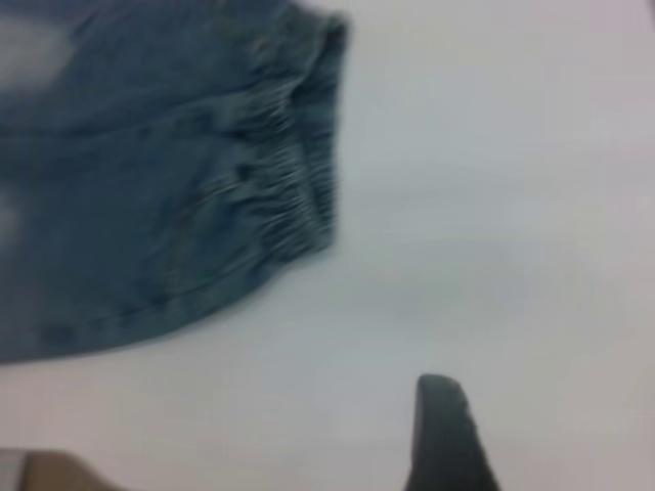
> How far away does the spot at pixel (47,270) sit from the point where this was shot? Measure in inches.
18.6
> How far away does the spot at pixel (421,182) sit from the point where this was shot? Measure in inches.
17.8
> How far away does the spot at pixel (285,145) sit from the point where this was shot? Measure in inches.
18.8
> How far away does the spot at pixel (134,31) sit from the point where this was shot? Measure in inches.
21.9
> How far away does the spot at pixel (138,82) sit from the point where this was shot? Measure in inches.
20.9
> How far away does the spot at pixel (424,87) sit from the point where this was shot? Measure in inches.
19.1
